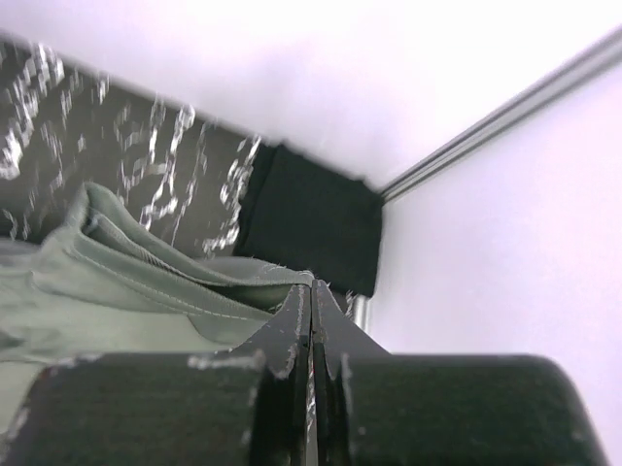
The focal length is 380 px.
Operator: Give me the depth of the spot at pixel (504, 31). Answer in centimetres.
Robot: 44.8 cm.
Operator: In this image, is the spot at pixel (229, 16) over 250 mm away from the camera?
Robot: Yes.
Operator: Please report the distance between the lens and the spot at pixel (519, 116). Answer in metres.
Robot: 0.537 m.
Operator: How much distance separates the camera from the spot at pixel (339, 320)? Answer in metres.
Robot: 0.099 m.
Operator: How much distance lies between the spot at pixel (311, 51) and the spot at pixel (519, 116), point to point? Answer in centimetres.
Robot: 30.8 cm.
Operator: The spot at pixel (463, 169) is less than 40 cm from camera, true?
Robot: No.
